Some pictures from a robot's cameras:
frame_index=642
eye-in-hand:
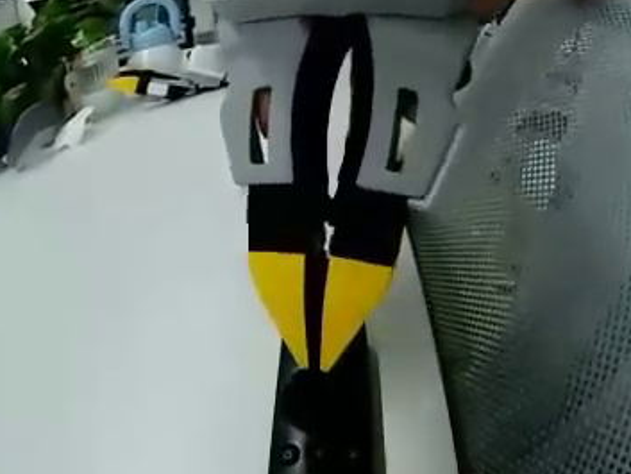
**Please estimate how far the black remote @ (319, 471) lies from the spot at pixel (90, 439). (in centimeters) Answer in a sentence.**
The segment joining the black remote @ (319, 471) and the spot at pixel (90, 439) has a length of 10.7 cm.

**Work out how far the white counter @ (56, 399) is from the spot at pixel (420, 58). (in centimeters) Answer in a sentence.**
The 3D distance between the white counter @ (56, 399) and the spot at pixel (420, 58) comes to 20.9 cm.

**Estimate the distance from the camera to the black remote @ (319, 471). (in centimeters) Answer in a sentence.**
Relative to the camera, the black remote @ (319, 471) sits at a depth of 10.3 cm.

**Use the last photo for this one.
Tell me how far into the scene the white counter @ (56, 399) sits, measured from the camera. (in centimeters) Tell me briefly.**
The white counter @ (56, 399) sits 14.4 cm from the camera.

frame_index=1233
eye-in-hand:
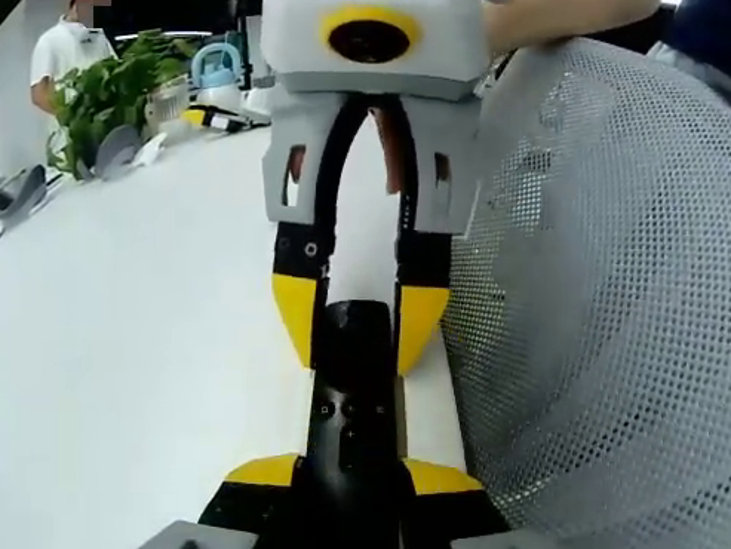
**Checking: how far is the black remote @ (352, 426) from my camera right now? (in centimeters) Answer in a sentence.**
Measured from the camera, the black remote @ (352, 426) is 10.6 cm away.

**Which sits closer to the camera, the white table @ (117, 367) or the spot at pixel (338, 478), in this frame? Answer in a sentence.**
Of the white table @ (117, 367) and the spot at pixel (338, 478), the camera is closer to the spot at pixel (338, 478).

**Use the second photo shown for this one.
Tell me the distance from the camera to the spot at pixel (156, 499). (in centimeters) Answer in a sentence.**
The camera is separated from the spot at pixel (156, 499) by 8.9 cm.

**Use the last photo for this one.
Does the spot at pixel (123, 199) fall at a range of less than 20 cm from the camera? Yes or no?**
No

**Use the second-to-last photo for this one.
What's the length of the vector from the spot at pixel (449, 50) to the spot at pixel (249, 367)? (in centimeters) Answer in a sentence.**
The direct distance between the spot at pixel (449, 50) and the spot at pixel (249, 367) works out to 14.7 cm.

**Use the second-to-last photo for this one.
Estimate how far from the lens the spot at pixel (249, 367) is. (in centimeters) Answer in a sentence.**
The depth at the spot at pixel (249, 367) is 16.0 cm.

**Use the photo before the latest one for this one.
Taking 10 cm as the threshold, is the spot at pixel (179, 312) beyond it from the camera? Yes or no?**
Yes

